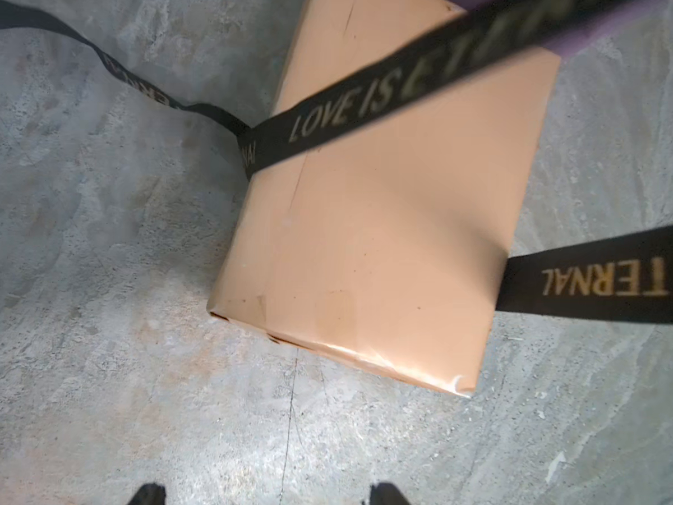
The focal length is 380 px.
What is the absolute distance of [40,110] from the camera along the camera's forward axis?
0.189 m

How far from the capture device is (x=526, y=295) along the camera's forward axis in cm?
18.0

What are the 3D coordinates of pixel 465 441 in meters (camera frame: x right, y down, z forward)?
(0.082, 0.118, 0.260)

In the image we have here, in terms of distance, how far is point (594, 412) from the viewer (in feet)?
0.961

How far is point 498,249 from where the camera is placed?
7.77 inches

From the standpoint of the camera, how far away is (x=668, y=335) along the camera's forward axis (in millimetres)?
316

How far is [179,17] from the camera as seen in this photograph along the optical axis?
21.7 centimetres

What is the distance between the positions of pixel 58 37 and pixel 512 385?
1.130ft

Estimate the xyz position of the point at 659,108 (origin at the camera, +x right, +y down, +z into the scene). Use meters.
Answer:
(0.221, -0.093, 0.323)

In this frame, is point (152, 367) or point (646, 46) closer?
point (152, 367)

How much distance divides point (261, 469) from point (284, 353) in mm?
67

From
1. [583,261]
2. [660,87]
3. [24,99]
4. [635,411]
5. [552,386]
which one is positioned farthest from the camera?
[660,87]

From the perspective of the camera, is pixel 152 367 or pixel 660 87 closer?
pixel 152 367

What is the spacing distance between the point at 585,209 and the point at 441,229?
0.164m

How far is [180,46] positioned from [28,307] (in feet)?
0.540

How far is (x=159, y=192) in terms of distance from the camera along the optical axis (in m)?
0.207

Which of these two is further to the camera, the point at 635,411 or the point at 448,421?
the point at 635,411

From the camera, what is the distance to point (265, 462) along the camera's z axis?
0.217 m

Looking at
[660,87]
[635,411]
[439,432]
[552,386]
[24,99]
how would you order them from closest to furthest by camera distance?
1. [24,99]
2. [439,432]
3. [552,386]
4. [635,411]
5. [660,87]

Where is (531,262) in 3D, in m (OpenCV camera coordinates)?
(0.082, 0.005, 0.183)

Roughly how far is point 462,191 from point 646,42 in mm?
228

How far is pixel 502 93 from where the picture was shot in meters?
0.205

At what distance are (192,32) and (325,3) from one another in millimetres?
87
